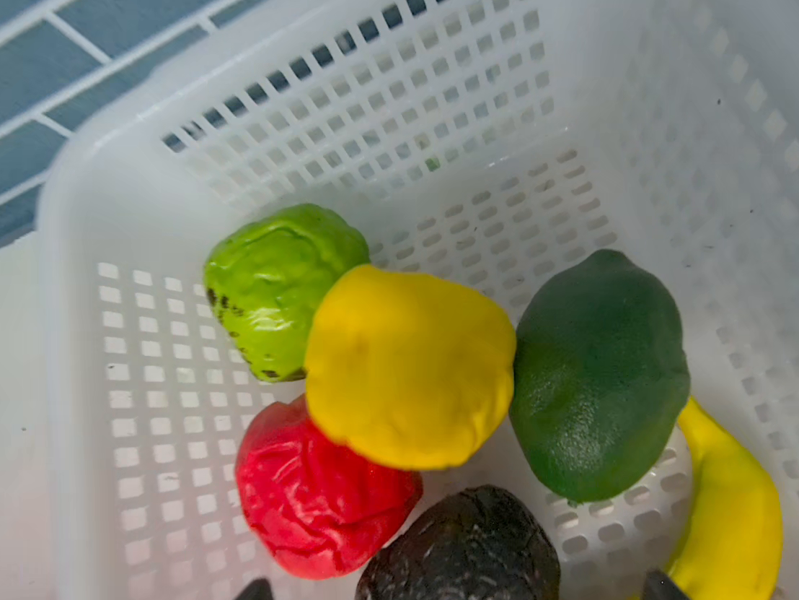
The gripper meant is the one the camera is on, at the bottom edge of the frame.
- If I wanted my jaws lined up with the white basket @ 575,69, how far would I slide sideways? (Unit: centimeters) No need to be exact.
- right: 6 cm
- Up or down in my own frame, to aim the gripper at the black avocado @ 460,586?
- down
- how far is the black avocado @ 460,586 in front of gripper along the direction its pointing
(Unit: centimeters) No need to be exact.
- around 5 cm
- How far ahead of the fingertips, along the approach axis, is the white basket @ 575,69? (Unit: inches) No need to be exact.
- around 7 in
